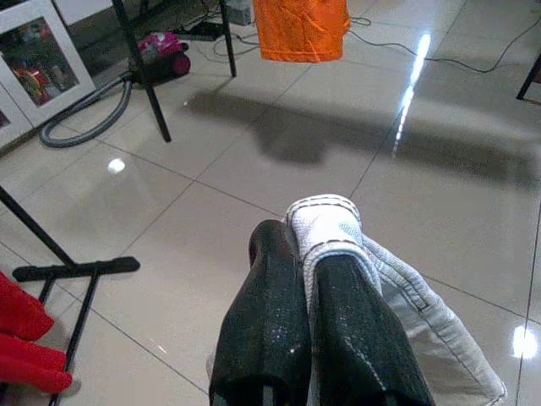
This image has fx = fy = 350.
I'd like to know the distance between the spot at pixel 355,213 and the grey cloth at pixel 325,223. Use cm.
1.3 centimetres

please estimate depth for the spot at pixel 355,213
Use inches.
3.7 inches

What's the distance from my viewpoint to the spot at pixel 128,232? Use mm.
1064 millimetres

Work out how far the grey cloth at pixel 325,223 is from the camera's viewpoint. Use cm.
8.6 centimetres

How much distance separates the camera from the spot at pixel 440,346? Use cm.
11.2 centimetres

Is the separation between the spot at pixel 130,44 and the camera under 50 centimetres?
No

